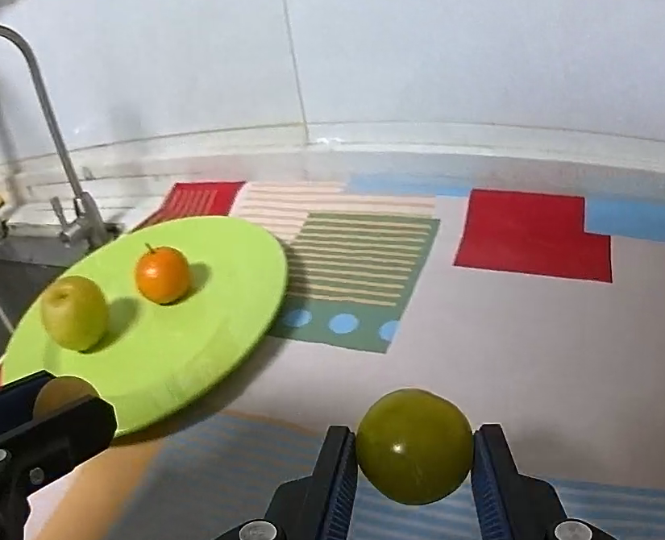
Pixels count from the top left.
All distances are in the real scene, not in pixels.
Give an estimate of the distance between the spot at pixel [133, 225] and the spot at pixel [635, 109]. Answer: 466 millimeters
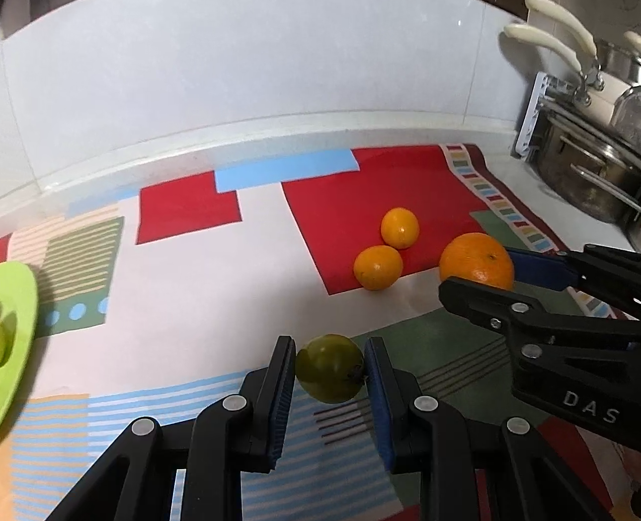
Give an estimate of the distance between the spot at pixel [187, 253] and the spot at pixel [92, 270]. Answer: 98 millimeters
